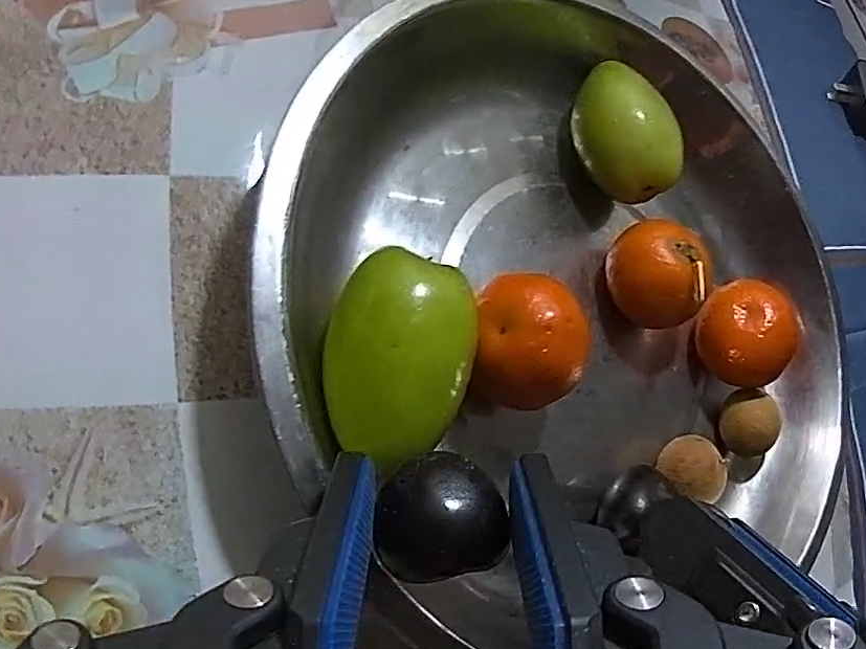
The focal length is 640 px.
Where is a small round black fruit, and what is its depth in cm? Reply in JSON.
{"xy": [444, 521], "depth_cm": 11.0}
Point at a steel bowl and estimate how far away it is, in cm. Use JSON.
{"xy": [426, 133], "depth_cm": 19.8}
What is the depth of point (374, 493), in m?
0.116
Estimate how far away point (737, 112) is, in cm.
23.4
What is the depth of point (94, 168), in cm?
15.2
